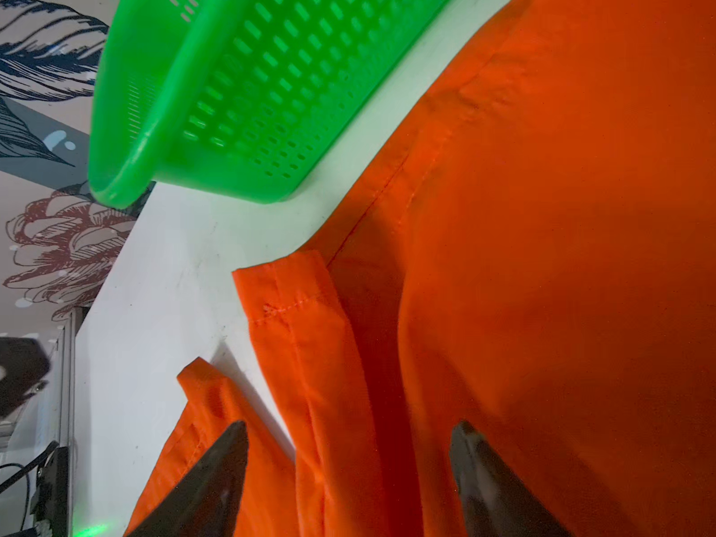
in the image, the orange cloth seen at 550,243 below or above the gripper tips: above
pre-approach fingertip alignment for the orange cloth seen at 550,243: right 7.2 centimeters, up 4.6 centimeters
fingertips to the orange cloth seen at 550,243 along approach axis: 3.6 centimeters
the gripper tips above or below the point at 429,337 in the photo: below
